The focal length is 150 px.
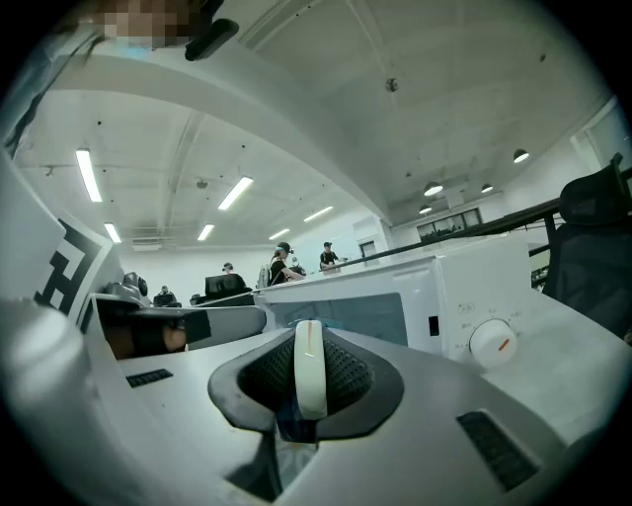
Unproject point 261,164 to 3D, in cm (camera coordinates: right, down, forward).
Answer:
(-117.0, -199.2, 293.4)

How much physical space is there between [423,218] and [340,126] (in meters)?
5.06

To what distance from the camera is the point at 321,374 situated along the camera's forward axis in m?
0.08

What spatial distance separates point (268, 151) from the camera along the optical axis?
8.649 feet

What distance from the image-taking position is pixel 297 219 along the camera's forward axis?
5811 millimetres

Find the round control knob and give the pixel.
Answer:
(491,342)

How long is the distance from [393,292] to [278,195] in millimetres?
4692

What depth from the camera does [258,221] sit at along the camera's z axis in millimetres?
5442

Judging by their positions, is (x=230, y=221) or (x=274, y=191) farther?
(x=230, y=221)

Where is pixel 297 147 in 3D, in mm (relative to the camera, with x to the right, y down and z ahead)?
(-156, -1022, 1256)

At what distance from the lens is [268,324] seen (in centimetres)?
31.5

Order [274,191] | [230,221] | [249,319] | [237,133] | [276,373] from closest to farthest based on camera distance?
[276,373] → [249,319] → [237,133] → [274,191] → [230,221]

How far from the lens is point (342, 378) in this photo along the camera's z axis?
7.0cm

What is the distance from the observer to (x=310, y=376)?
7.7cm

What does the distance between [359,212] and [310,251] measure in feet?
7.66

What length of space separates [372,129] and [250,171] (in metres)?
2.74

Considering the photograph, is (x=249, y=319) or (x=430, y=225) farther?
(x=430, y=225)

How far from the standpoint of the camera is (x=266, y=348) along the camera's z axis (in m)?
0.07
